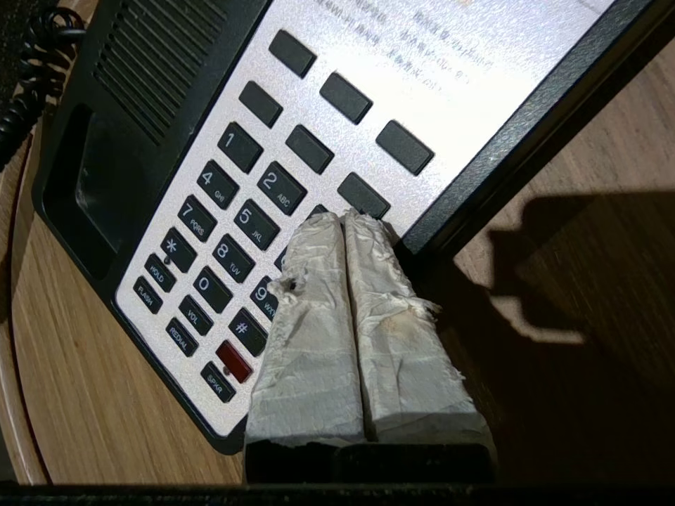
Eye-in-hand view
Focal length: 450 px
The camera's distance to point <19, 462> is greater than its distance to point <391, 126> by 13.8 cm.
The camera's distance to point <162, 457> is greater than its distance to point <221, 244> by 6.9 cm.
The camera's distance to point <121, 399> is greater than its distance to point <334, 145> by 9.9 cm.
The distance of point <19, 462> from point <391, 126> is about 29.3 cm.
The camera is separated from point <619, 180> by 14.2 cm.
